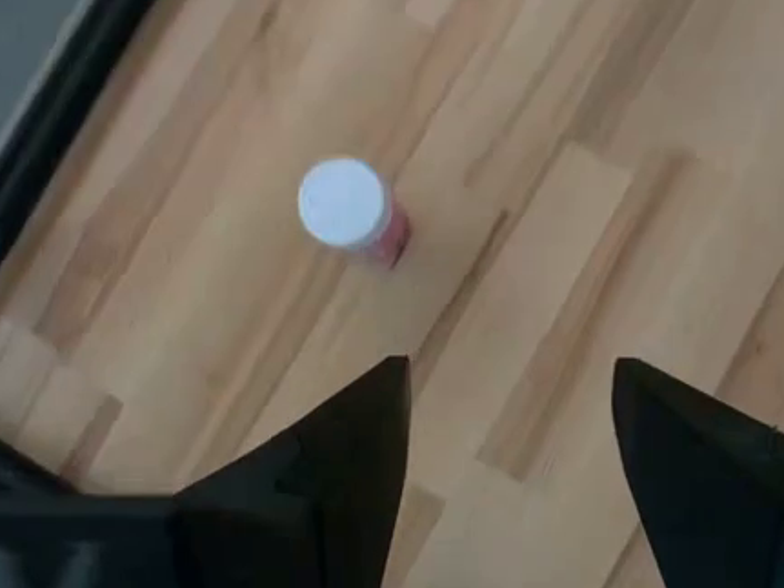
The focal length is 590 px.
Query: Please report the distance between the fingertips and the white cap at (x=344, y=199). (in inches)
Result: 6.6in
